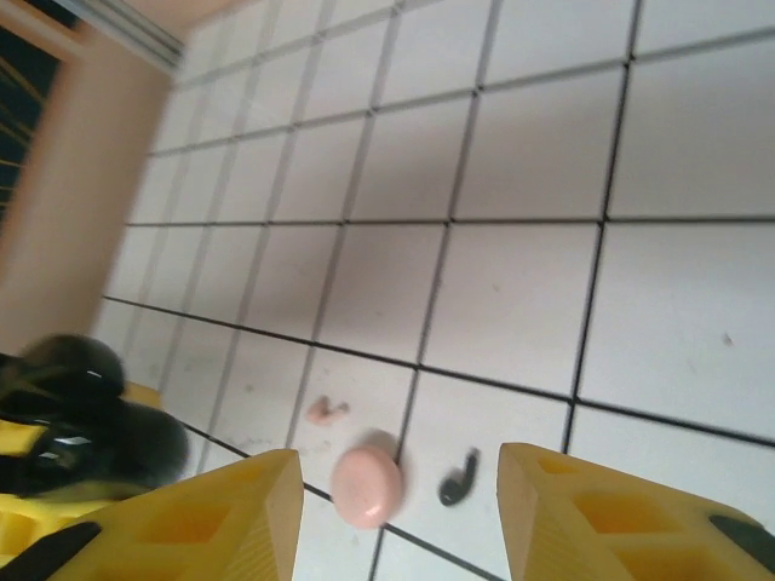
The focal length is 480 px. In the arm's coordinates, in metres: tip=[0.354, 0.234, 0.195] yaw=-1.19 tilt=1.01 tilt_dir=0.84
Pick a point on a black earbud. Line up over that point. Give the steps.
Black earbud: pixel (458, 484)
Where the gripper would land: (616, 483)
Gap right in the image ≈ -0.085 m
Gap up in the image ≈ 0.003 m
Image right, in the arm's axes = (cos(yaw), sin(yaw)) = (cos(-1.19), sin(-1.19)) = (0.372, -0.928)
Image up, in the arm's axes = (-sin(yaw), cos(yaw)) = (0.928, 0.372)
Move = gap right × image right + gap up × image up = -0.085 × (0.372, -0.928) + 0.003 × (0.928, 0.372) = (-0.029, 0.080) m
Target = tip + move = (0.354, 0.234) + (-0.029, 0.080) = (0.325, 0.314) m
Distance to move = √((-0.029)² + 0.080²) = 0.085 m
Lined up before the move (within 0.02 m)? 0.085 ≥ 0.02, so no
